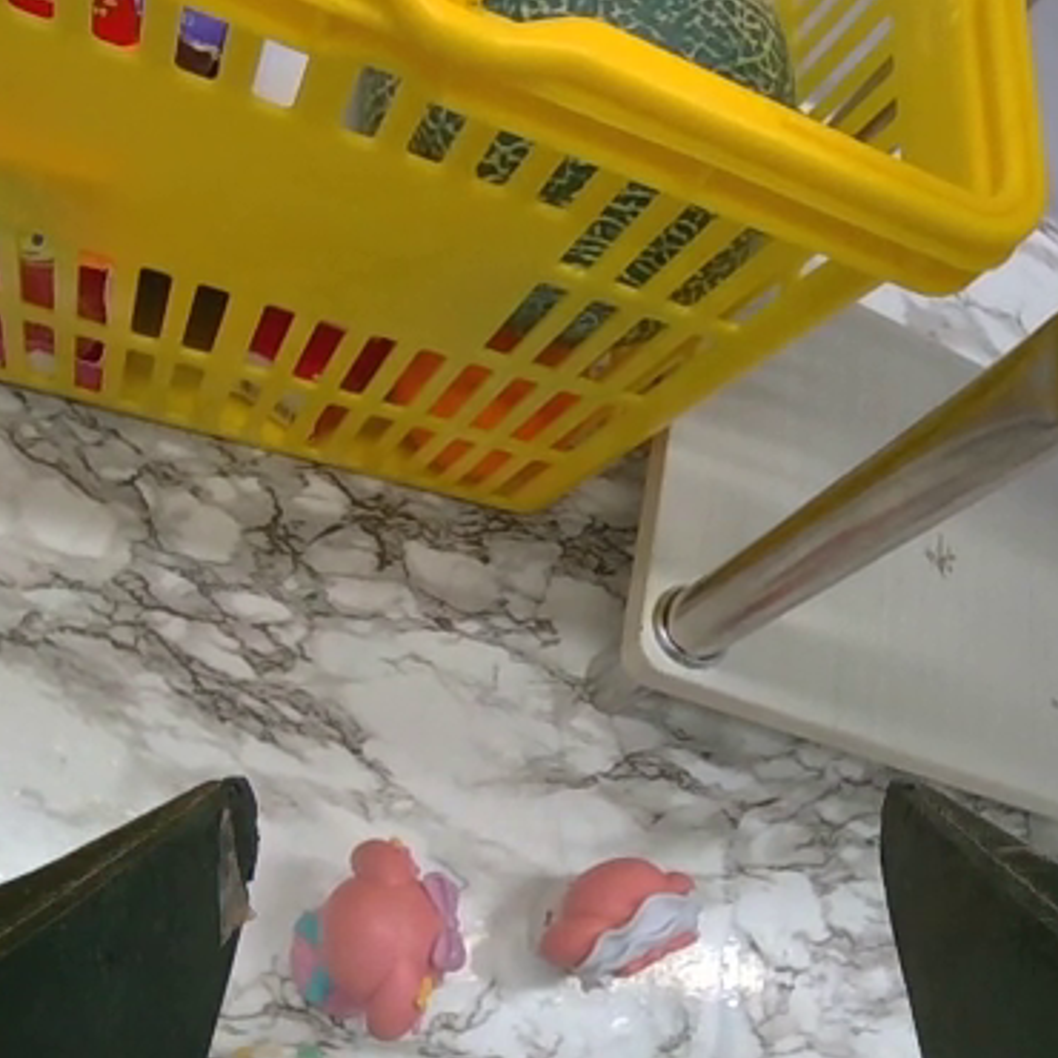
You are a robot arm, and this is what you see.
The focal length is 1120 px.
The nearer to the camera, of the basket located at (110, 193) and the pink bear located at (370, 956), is the basket.
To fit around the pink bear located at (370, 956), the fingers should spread 4.1 centimetres.
